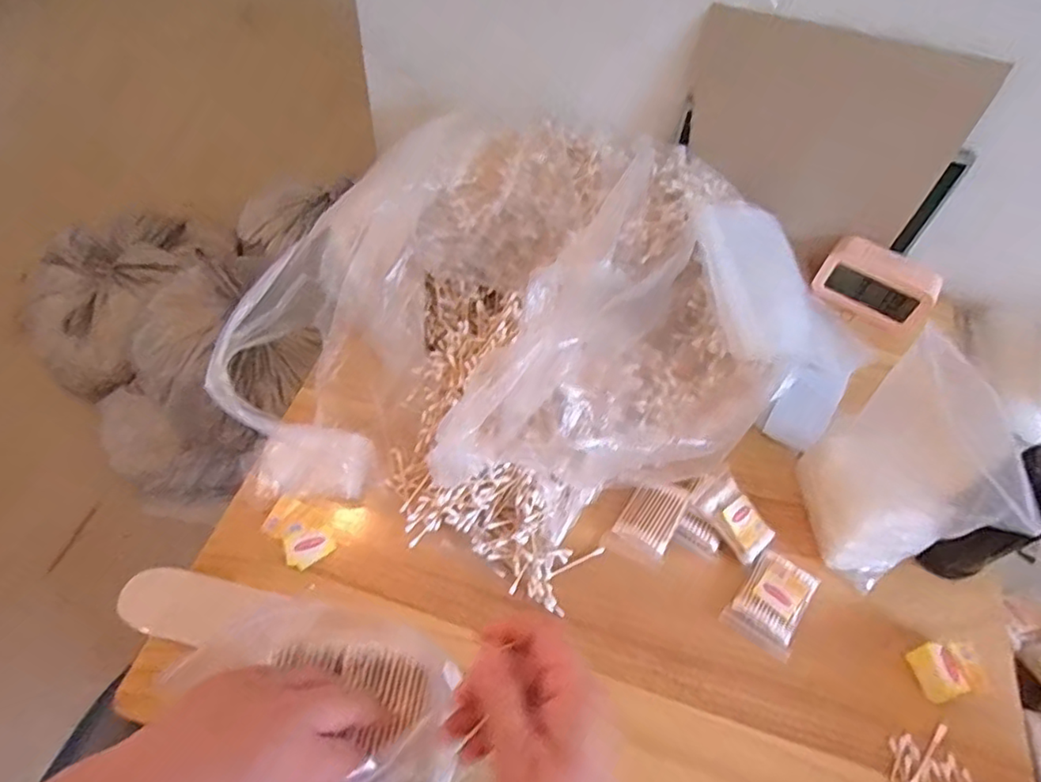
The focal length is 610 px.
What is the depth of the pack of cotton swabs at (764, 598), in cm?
58.4
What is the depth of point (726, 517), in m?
0.61
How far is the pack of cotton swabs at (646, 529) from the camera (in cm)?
61.1
